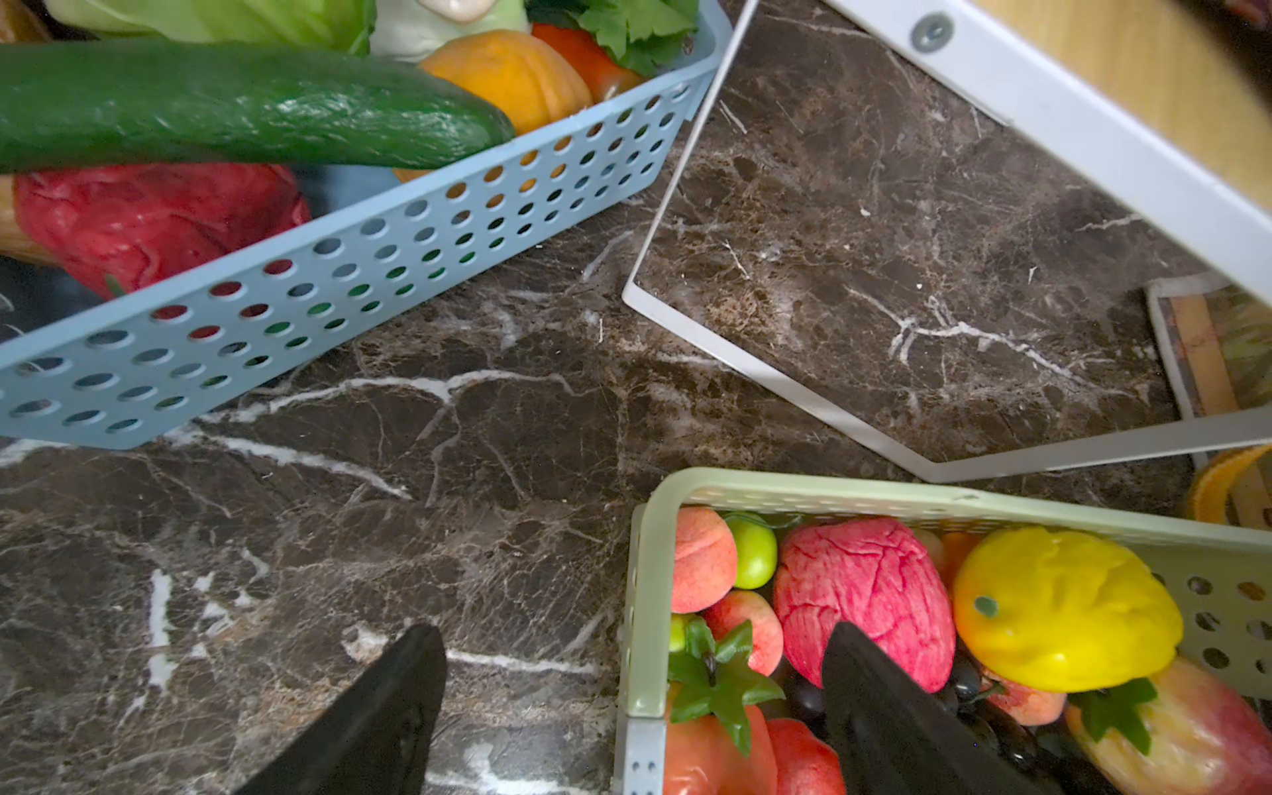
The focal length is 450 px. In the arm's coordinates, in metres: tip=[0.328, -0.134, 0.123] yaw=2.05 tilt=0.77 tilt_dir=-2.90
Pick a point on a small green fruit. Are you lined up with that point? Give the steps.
Small green fruit: pixel (752, 536)
Where the gripper would land, going straight down: (568, 592)
Gap right in the picture ≈ 0.075 m
Gap up in the picture ≈ 0.022 m
Picture right, in the arm's axes = (cos(yaw), sin(yaw)) = (cos(2.05), sin(2.05)) = (-0.461, 0.887)
Picture up, in the arm's axes = (-sin(yaw), cos(yaw)) = (-0.887, -0.461)
Move = gap right × picture right + gap up × picture up = 0.075 × (-0.461, 0.887) + 0.022 × (-0.887, -0.461) = (-0.054, 0.056) m
New position = tip + move = (0.328, -0.134) + (-0.054, 0.056) = (0.274, -0.078) m
Distance to move = √((-0.054)² + 0.056²) = 0.078 m
Lined up (within 0.02 m)? 0.078 ≥ 0.02, so no
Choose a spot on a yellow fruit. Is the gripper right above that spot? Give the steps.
Yellow fruit: pixel (1066, 617)
Where the gripper would land, going straight down: (568, 592)
Gap right in the picture ≈ 0.153 m
Gap up in the picture ≈ -0.002 m
Picture right, in the arm's axes = (cos(yaw), sin(yaw)) = (cos(2.05), sin(2.05)) = (-0.461, 0.887)
Picture up, in the arm's axes = (-sin(yaw), cos(yaw)) = (-0.887, -0.461)
Move = gap right × picture right + gap up × picture up = 0.153 × (-0.461, 0.887) + (-0.002) × (-0.887, -0.461) = (-0.069, 0.137) m
New position = tip + move = (0.328, -0.134) + (-0.069, 0.137) = (0.259, 0.003) m
Distance to move = √((-0.069)² + 0.137²) = 0.153 m
Lined up (within 0.02 m)? 0.153 ≥ 0.02, so no
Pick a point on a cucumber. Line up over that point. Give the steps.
Cucumber: pixel (126, 101)
Where the gripper would land, going straight down: (568, 592)
Gap right in the picture ≈ -0.133 m
Gap up in the picture ≈ 0.128 m
Picture right, in the arm's axes = (cos(yaw), sin(yaw)) = (cos(2.05), sin(2.05)) = (-0.461, 0.887)
Picture up, in the arm's axes = (-sin(yaw), cos(yaw)) = (-0.887, -0.461)
Move = gap right × picture right + gap up × picture up = -0.133 × (-0.461, 0.887) + 0.128 × (-0.887, -0.461) = (-0.052, -0.177) m
New position = tip + move = (0.328, -0.134) + (-0.052, -0.177) = (0.276, -0.311) m
Distance to move = √((-0.052)² + (-0.177)²) = 0.184 m
Lined up already (within 0.02 m)? 0.184 ≥ 0.02, so no
